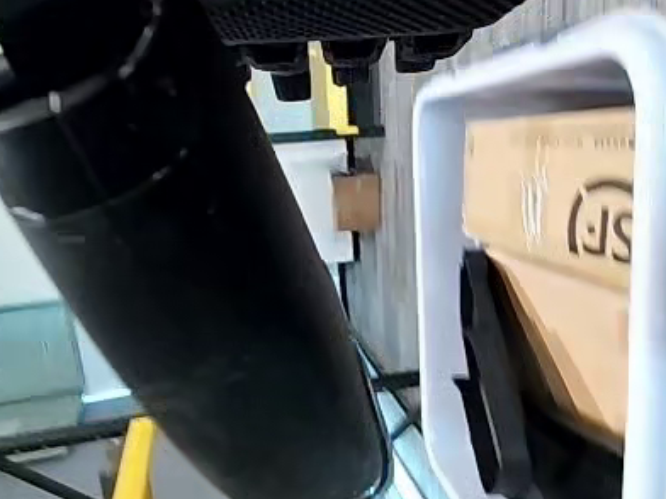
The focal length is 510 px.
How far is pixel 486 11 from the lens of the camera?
7.1 centimetres

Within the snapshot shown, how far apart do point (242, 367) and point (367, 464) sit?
3.0 centimetres

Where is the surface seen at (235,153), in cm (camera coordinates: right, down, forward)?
(-1.2, -1.2, 6.0)

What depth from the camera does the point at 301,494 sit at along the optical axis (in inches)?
3.10

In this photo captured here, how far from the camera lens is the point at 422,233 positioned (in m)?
0.686

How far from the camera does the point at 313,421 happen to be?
7.4 centimetres

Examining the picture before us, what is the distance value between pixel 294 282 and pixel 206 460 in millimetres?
30

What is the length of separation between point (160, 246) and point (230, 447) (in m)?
0.032

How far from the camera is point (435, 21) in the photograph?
7.5 cm

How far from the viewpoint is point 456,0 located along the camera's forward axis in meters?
0.066

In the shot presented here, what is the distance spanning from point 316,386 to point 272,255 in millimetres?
21

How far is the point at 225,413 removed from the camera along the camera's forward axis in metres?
0.069

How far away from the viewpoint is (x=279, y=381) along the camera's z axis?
0.228 ft

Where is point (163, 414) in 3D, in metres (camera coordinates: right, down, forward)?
(-0.023, 0.022, 0.070)

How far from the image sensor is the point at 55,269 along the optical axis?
5.9cm

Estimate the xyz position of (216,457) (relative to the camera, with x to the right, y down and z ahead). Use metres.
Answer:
(-0.017, 0.029, 0.074)

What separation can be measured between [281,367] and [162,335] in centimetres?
1.6
